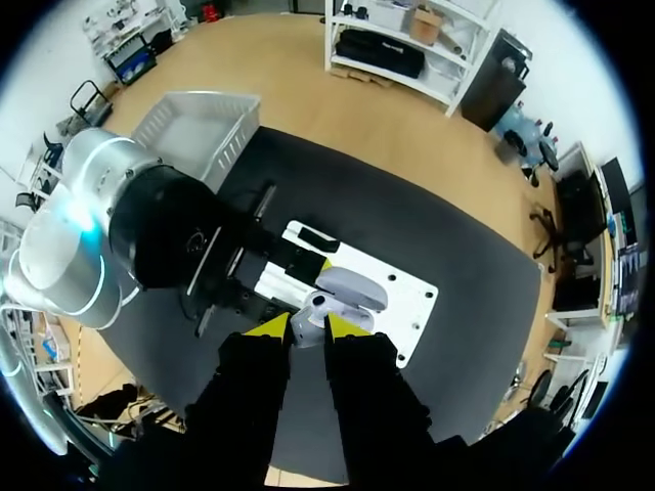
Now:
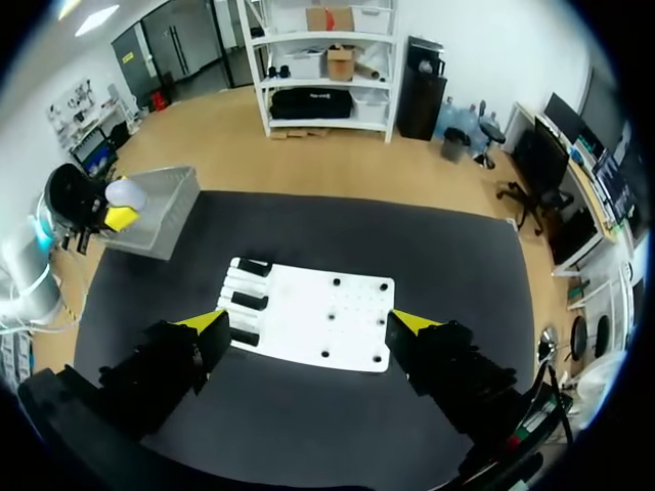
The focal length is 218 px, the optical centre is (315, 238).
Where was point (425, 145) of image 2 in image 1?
[482, 134]
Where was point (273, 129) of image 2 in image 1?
[334, 65]
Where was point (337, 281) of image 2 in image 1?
[392, 277]
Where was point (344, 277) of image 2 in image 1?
[400, 275]
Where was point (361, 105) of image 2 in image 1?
[433, 72]
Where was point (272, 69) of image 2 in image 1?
[348, 6]
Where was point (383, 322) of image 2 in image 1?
[418, 327]
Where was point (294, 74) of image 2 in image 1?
[372, 19]
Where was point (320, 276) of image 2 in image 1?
[380, 268]
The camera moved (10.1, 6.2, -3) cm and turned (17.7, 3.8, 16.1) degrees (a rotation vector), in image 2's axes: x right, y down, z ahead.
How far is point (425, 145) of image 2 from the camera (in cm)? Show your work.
In image 1: (482, 134)
Lens distortion: too large to triangulate
Depth ≈ 177.6 cm
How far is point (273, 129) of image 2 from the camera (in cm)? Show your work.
In image 1: (334, 65)
Lens distortion: too large to triangulate
Depth ≈ 194.5 cm
